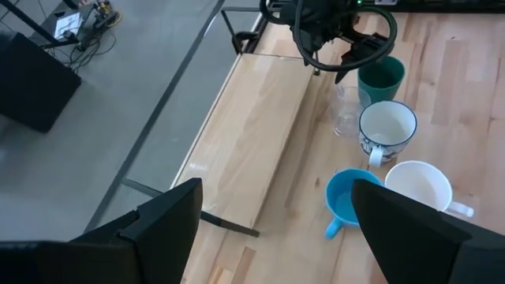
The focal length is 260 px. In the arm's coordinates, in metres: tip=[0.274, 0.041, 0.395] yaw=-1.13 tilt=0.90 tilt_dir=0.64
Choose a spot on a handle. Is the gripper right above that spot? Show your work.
Handle: at (335, 225)
Going straight down, the gripper lands at: (316, 267)
Gap right in the image ≈ 0.038 m
Gap up in the image ≈ 0.051 m
Image right, in the arm's axes = (cos(yaw), sin(yaw)) = (cos(-1.13), sin(-1.13)) = (0.427, -0.904)
Image up, in the arm's axes = (-sin(yaw), cos(yaw)) = (0.904, 0.427)
Move = gap right * image right + gap up * image up = 0.038 * (0.427, -0.904) + 0.051 * (0.904, 0.427) = (0.062, -0.013) m
New position = tip + move = (0.274, 0.041) + (0.062, -0.013) = (0.336, 0.028) m
Distance to move = sqrt(0.062^2 + (-0.013)^2) = 0.063 m
Lined up (within 0.02 m)? 0.063 >= 0.02, so no
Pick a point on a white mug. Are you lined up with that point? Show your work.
White mug: at (388, 121)
Going straight down, the gripper lands at: (316, 267)
Gap right in the image ≈ 0.148 m
Gap up in the image ≈ 0.209 m
Image right, in the arm's axes = (cos(yaw), sin(yaw)) = (cos(-1.13), sin(-1.13)) = (0.427, -0.904)
Image up, in the arm's axes = (-sin(yaw), cos(yaw)) = (0.904, 0.427)
Move = gap right * image right + gap up * image up = 0.148 * (0.427, -0.904) + 0.209 * (0.904, 0.427) = (0.252, -0.045) m
New position = tip + move = (0.274, 0.041) + (0.252, -0.045) = (0.526, -0.004) m
Distance to move = sqrt(0.252^2 + (-0.045)^2) = 0.256 m
Lined up (within 0.02 m)? 0.256 >= 0.02, so no
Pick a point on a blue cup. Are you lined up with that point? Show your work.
Blue cup: at (339, 186)
Going straight down, the gripper lands at: (316, 267)
Gap right in the image ≈ 0.056 m
Gap up in the image ≈ 0.121 m
Image right, in the arm's axes = (cos(yaw), sin(yaw)) = (cos(-1.13), sin(-1.13)) = (0.427, -0.904)
Image up, in the arm's axes = (-sin(yaw), cos(yaw)) = (0.904, 0.427)
Move = gap right * image right + gap up * image up = 0.056 * (0.427, -0.904) + 0.121 * (0.904, 0.427) = (0.133, 0.001) m
New position = tip + move = (0.274, 0.041) + (0.133, 0.001) = (0.407, 0.042) m
Distance to move = sqrt(0.133^2 + 0.001^2) = 0.133 m
Lined up (within 0.02 m)? 0.133 >= 0.02, so no
